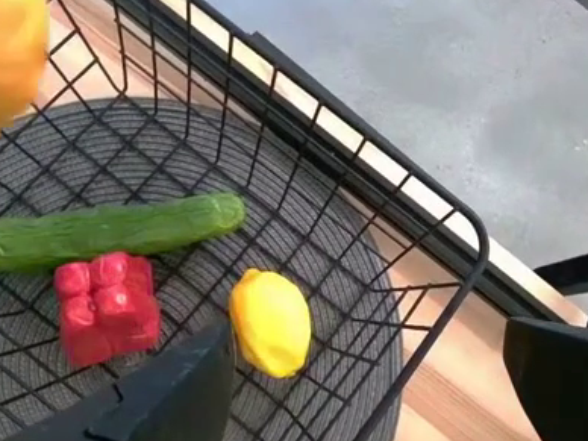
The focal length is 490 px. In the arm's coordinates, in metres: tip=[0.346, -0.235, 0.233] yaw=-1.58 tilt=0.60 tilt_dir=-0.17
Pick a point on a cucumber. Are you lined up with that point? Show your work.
Cucumber: pixel (15, 244)
Spot straight below the gripper: (303, 363)
Gap right in the image: about -0.178 m
Gap up in the image: about 0.067 m
Image right, in the arm's axes = (cos(yaw), sin(yaw)) = (cos(-1.58), sin(-1.58)) = (-0.009, -1.000)
Image up, in the arm's axes = (-sin(yaw), cos(yaw)) = (1.000, -0.009)
Move = gap right * image right + gap up * image up = -0.178 * (-0.009, -1.000) + 0.067 * (1.000, -0.009) = (0.069, 0.177) m
Goal = tip + move = (0.346, -0.235) + (0.069, 0.177) = (0.415, -0.058) m
Distance to move = sqrt(0.069^2 + 0.177^2) = 0.190 m
Lined up (within 0.02 m)? 0.190 >= 0.02, so no
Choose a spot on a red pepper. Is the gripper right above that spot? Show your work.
Red pepper: pixel (109, 306)
Spot straight below the gripper: (303, 363)
Gap right in the image: about -0.111 m
Gap up in the image: about 0.027 m
Image right, in the arm's axes = (cos(yaw), sin(yaw)) = (cos(-1.58), sin(-1.58)) = (-0.009, -1.000)
Image up, in the arm's axes = (-sin(yaw), cos(yaw)) = (1.000, -0.009)
Move = gap right * image right + gap up * image up = -0.111 * (-0.009, -1.000) + 0.027 * (1.000, -0.009) = (0.028, 0.111) m
Goal = tip + move = (0.346, -0.235) + (0.028, 0.111) = (0.374, -0.124) m
Distance to move = sqrt(0.028^2 + 0.111^2) = 0.114 m
Lined up (within 0.02 m)? 0.114 >= 0.02, so no
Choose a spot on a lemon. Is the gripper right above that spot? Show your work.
Lemon: pixel (267, 302)
Spot straight below the gripper: (303, 363)
Gap right in the image: about -0.025 m
Gap up in the image: about 0.035 m
Image right, in the arm's axes = (cos(yaw), sin(yaw)) = (cos(-1.58), sin(-1.58)) = (-0.009, -1.000)
Image up, in the arm's axes = (-sin(yaw), cos(yaw)) = (1.000, -0.009)
Move = gap right * image right + gap up * image up = -0.025 * (-0.009, -1.000) + 0.035 * (1.000, -0.009) = (0.035, 0.025) m
Goal = tip + move = (0.346, -0.235) + (0.035, 0.025) = (0.381, -0.210) m
Distance to move = sqrt(0.035^2 + 0.025^2) = 0.043 m
Lined up (within 0.02 m)? 0.043 >= 0.02, so no
